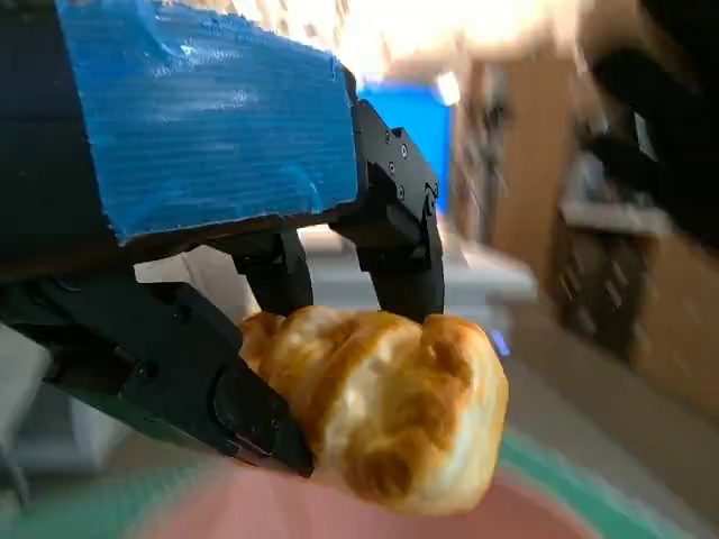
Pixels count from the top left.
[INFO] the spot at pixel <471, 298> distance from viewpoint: 95.6 cm
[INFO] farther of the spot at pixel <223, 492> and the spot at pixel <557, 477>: the spot at pixel <557, 477>
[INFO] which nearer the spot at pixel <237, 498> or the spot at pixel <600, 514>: the spot at pixel <237, 498>
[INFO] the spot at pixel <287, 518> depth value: 23.6 cm
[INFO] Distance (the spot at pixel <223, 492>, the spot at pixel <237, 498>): 0.9 cm
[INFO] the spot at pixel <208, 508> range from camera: 21.2 cm
